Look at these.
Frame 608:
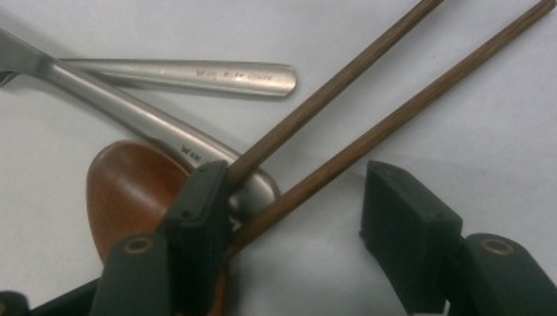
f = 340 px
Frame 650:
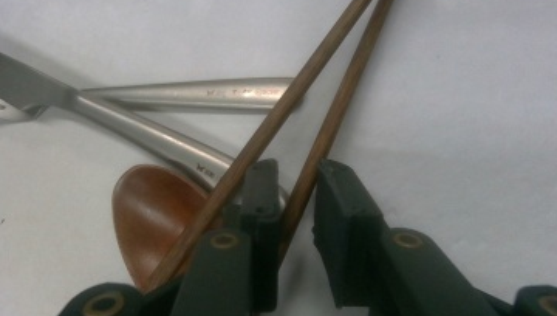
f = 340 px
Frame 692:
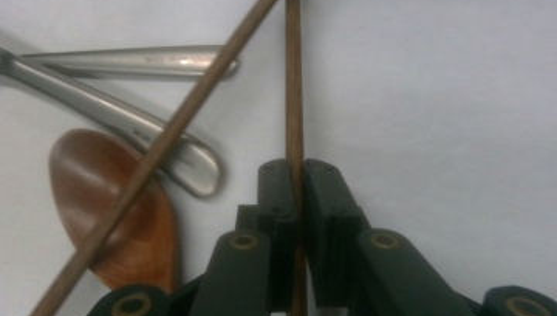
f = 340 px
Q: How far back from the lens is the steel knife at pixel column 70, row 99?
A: ~13.6cm
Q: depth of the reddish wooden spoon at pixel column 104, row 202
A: ~11.6cm
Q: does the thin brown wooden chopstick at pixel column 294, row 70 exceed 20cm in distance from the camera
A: no
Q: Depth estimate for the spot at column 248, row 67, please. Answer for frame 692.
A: ~13.0cm
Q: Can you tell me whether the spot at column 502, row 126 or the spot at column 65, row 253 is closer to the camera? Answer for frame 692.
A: the spot at column 502, row 126
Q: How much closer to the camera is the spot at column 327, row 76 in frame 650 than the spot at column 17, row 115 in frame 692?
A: 2.6cm
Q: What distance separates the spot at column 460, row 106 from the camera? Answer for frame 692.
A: ~11.1cm
